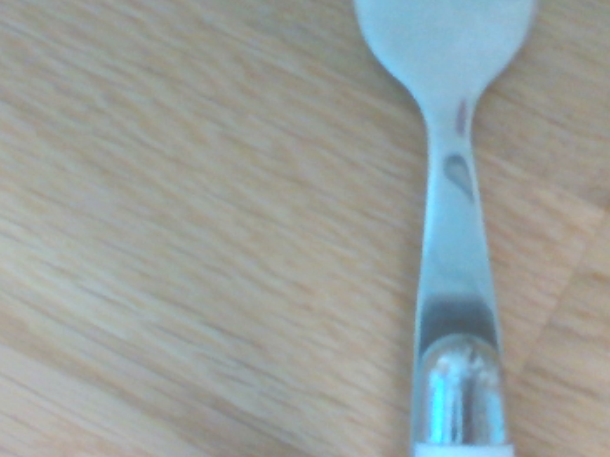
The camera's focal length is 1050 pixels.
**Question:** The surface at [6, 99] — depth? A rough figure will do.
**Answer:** ~6 inches

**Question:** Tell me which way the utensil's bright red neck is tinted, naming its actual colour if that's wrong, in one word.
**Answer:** Silver

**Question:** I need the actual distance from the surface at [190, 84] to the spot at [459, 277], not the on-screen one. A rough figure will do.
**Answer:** ~2 inches

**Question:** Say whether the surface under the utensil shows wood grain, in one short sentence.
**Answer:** Yes, wood grain is visible across the surface.

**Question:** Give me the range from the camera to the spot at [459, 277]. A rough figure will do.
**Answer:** ~6 inches

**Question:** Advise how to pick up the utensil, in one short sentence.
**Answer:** Grip it across its narrow neck or by the handle and lift it straight up.

